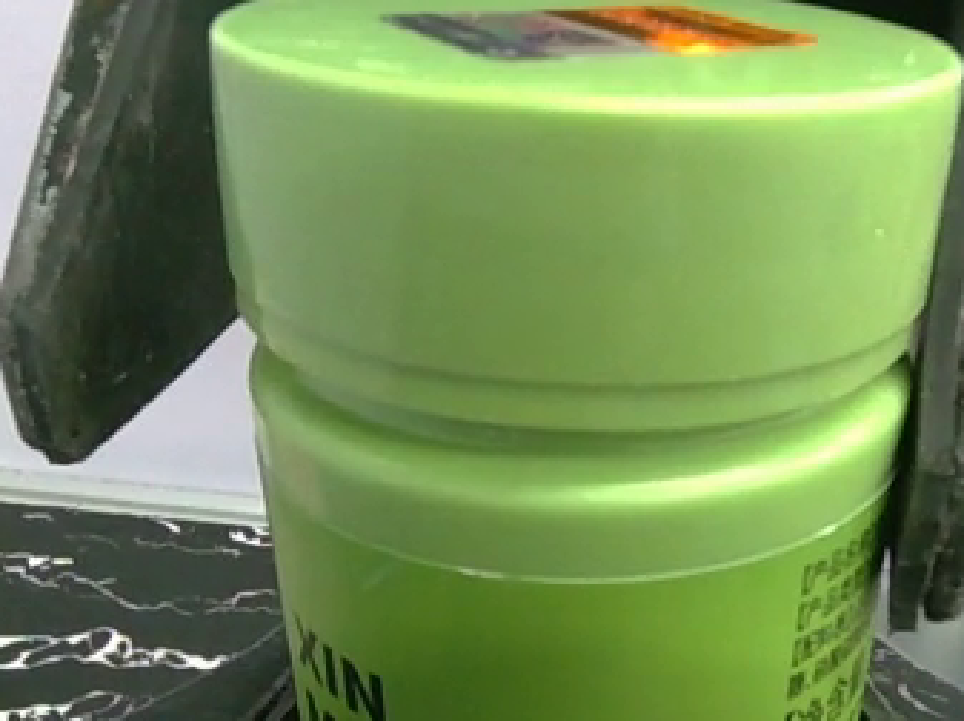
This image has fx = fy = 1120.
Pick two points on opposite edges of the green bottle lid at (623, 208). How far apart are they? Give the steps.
True size ≈ 4.6 cm
Endpoints: (224, 194), (935, 220)
Apparent size = √((935 − 224)² + (220 − 194)²) = 711 px
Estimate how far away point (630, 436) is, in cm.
6.7
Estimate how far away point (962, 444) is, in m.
0.083
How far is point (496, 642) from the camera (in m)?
0.073
